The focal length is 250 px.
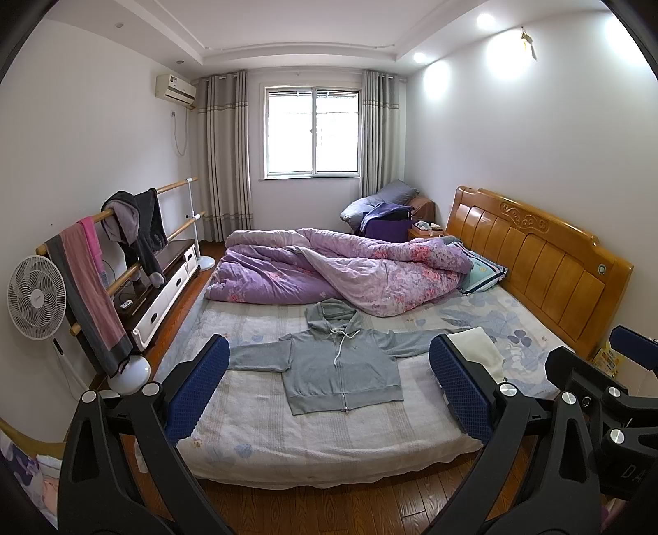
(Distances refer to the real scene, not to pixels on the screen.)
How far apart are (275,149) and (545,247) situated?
11.404 ft

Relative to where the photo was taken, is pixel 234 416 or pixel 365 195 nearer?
pixel 234 416

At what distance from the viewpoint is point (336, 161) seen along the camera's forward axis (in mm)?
3518

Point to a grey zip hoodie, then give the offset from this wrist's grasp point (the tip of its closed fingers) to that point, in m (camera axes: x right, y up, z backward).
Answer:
(341,366), offset (0.043, -0.384, -0.845)

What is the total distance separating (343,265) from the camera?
1489mm

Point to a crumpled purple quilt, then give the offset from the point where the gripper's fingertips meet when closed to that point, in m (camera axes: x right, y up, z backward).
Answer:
[341, 272], offset (0.059, -0.008, -1.291)

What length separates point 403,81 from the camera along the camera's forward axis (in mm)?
2962

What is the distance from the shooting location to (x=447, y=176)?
2.417 meters

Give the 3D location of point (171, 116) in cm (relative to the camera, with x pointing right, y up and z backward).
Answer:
(-197.5, 182.6, -225.2)

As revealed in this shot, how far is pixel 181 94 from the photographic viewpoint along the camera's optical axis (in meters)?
2.139

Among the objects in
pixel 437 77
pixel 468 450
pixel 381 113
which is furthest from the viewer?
pixel 381 113

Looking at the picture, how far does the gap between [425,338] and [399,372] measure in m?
0.266

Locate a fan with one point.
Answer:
(37, 296)

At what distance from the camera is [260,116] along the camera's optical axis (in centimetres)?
301.7

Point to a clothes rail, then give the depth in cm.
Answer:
(125, 278), 134.1 cm

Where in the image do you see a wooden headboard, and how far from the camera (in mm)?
(539, 255), 1171 mm

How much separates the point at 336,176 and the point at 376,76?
167.6cm

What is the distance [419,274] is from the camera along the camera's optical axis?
139.9cm

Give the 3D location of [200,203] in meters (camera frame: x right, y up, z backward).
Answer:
(-1.938, 0.912, -3.316)

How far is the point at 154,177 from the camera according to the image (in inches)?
83.08

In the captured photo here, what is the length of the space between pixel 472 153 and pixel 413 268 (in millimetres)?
1419

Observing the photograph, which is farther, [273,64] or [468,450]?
[273,64]
